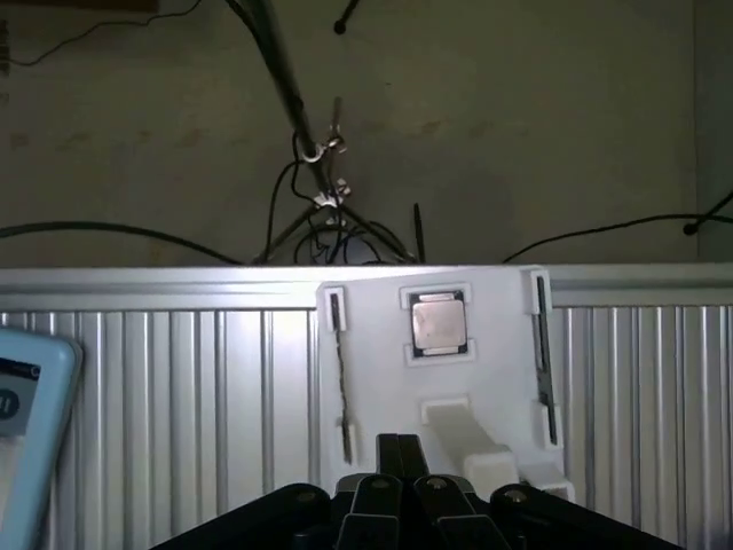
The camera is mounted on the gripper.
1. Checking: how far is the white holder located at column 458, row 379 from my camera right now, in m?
0.378
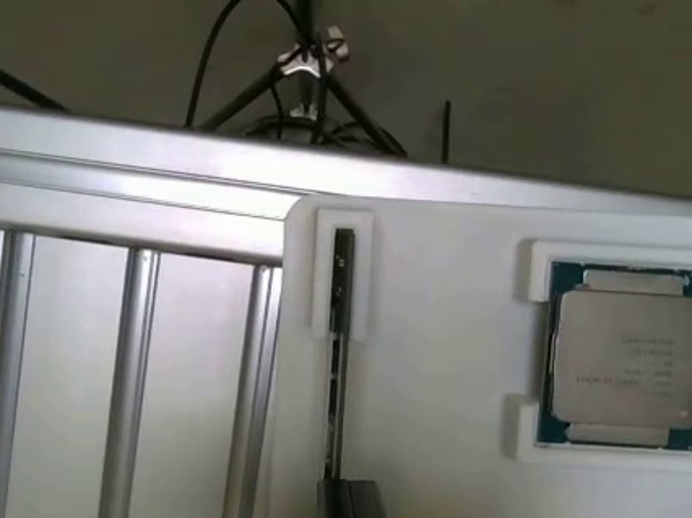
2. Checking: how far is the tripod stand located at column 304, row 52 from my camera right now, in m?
0.648
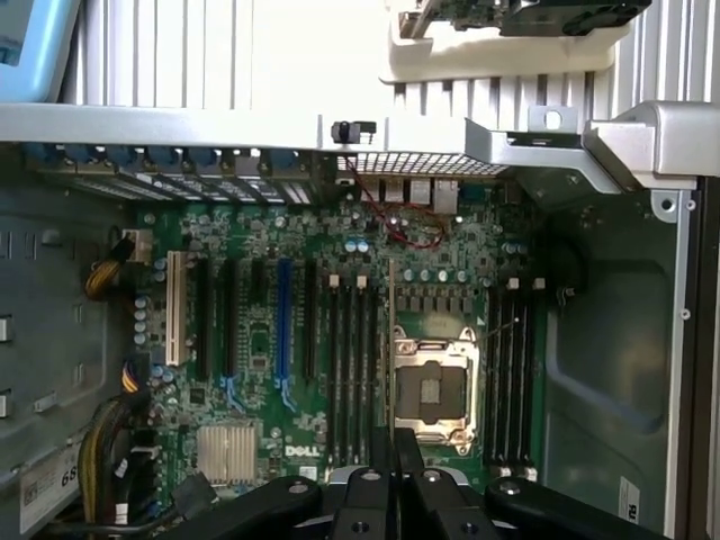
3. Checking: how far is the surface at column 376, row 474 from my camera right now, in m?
0.111
